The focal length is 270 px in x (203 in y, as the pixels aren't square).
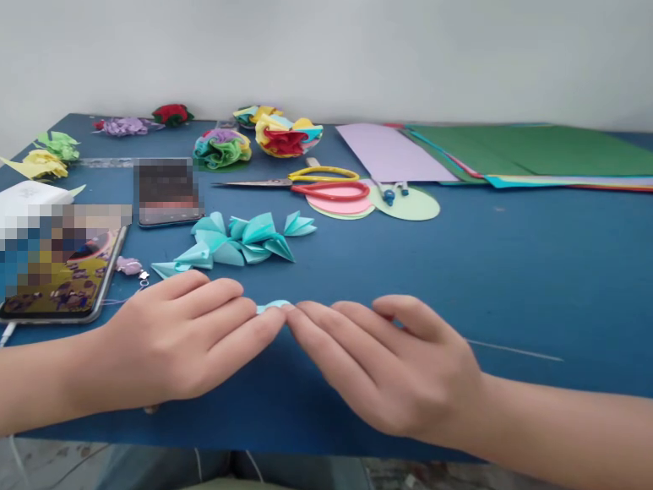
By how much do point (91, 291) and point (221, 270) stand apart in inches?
4.56

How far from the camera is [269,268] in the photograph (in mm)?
263

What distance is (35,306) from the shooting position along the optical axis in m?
0.151

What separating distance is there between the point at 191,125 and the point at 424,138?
42.7 centimetres

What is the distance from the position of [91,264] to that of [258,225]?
0.543 ft

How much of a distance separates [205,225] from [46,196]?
0.613 ft

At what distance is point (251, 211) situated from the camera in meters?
0.305

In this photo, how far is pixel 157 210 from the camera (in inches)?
10.00

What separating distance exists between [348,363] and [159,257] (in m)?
0.188

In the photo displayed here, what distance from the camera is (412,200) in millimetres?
410

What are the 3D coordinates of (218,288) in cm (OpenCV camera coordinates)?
(-5.7, 3.2, 13.9)

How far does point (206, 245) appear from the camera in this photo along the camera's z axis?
23.5 cm

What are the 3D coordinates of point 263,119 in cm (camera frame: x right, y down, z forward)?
(-8.3, -24.2, 36.8)

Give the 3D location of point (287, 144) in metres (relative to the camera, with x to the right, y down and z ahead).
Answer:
(-0.050, -0.186, 0.368)

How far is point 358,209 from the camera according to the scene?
0.366 metres

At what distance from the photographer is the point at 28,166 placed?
21.0cm

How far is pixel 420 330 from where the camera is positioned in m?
0.164
